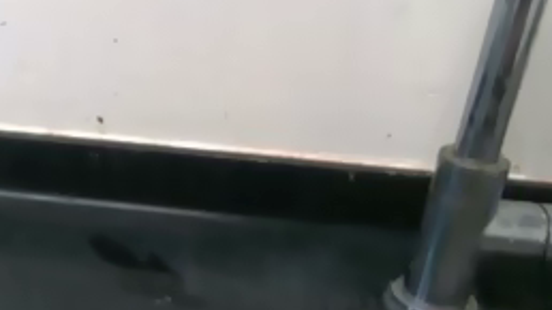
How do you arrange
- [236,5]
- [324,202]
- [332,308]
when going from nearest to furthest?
1. [332,308]
2. [236,5]
3. [324,202]

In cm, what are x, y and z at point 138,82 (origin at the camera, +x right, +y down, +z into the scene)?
(-9.8, -5.2, 49.4)

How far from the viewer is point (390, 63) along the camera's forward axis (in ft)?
1.653

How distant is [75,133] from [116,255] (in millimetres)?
109

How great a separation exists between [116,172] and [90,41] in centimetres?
9.5

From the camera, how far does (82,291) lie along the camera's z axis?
0.403 m

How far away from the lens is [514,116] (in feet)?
1.735

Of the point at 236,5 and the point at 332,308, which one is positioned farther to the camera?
the point at 236,5

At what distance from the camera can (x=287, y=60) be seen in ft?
1.632

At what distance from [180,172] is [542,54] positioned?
0.819 ft

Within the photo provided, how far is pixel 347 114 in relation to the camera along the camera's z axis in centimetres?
51.5

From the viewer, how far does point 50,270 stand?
417 mm

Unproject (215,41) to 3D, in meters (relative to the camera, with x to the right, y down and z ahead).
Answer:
(-0.043, -0.077, 0.488)

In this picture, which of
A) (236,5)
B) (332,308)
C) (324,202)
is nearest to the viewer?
(332,308)

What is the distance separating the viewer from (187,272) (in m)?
0.439

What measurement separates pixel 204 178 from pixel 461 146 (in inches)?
6.95

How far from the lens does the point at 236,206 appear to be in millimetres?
514

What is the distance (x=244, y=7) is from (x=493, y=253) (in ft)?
0.716

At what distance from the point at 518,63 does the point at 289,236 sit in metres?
0.187

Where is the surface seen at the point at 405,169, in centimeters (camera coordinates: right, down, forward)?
(8.6, 1.2, 52.1)

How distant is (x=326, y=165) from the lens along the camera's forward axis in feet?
1.682
